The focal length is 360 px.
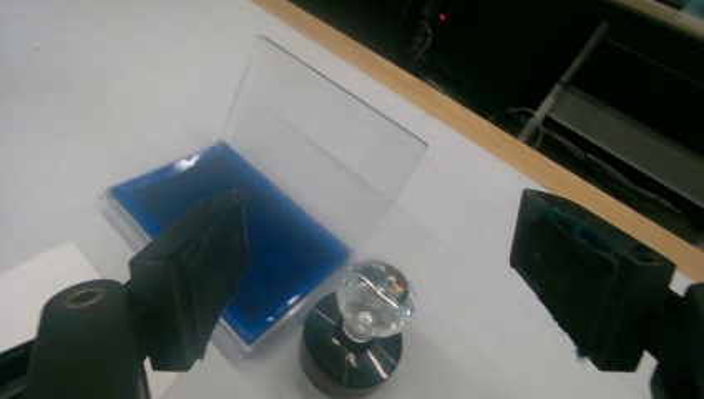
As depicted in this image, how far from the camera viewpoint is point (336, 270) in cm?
22.1

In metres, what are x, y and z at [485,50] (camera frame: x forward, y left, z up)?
(1.704, -0.637, 0.704)

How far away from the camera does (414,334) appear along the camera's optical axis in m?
0.219

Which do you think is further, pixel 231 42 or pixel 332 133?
pixel 231 42

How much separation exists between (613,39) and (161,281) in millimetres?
1656

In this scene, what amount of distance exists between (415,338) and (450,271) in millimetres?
62

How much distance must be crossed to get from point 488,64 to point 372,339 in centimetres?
180.2

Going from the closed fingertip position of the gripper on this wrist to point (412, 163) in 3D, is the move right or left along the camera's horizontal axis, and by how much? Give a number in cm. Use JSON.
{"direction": "right", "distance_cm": 2.7}

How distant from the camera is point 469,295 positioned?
0.820ft

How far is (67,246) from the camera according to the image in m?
0.206

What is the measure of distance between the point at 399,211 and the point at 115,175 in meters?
0.207

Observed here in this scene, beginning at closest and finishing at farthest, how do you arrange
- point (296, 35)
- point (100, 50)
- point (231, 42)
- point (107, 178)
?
point (107, 178) < point (100, 50) < point (231, 42) < point (296, 35)

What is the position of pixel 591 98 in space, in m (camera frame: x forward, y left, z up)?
(1.405, -0.944, 0.393)

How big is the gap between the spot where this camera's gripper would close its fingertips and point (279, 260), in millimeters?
120

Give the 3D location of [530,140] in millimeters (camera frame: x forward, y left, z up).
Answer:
(1595, -795, 261)

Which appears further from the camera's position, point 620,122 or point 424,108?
point 620,122

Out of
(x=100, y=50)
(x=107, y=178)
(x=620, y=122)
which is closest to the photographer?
(x=107, y=178)

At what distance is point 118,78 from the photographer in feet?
1.048

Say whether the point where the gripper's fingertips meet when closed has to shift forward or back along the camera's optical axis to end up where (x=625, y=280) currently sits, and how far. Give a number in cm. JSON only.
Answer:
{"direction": "back", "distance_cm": 4.8}

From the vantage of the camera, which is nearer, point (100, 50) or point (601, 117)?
point (100, 50)

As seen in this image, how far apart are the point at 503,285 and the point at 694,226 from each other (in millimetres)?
1618

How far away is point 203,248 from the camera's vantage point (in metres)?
0.071

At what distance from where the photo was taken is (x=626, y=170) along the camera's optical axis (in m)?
1.455

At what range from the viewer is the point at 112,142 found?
0.880 feet

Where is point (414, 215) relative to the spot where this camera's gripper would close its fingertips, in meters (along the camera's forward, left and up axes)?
(0.178, -0.042, -0.006)

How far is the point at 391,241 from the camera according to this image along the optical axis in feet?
0.873

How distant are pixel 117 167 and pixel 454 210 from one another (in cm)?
26.0
